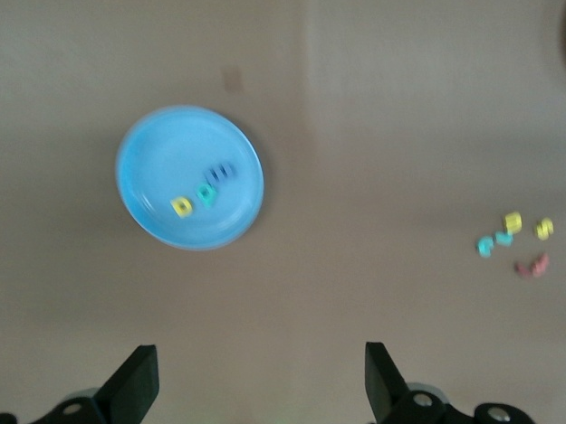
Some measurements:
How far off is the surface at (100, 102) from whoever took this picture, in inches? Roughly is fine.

19 in

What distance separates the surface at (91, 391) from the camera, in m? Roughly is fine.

0.62 m

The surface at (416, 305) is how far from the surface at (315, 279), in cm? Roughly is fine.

18 cm

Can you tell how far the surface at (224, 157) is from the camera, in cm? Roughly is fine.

50 cm

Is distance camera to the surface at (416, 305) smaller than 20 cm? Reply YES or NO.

NO

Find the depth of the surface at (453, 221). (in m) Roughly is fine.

0.55 m

